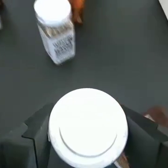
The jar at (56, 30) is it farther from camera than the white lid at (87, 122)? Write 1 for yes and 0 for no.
1

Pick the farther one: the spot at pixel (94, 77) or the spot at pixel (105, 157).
the spot at pixel (94, 77)

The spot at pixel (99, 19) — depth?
33.0 centimetres

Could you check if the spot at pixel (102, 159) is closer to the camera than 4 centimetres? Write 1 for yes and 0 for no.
0

